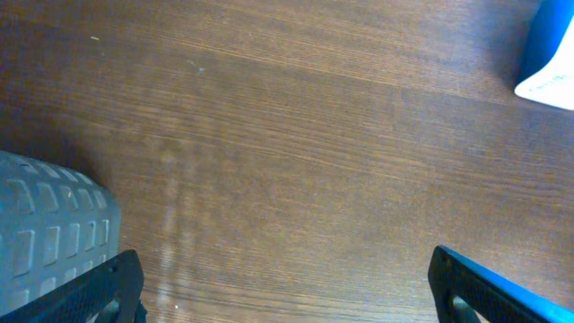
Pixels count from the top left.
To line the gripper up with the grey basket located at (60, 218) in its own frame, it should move 6.4 inches left and 2.1 inches down.
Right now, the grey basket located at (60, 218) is 7.7 inches from the gripper tips.
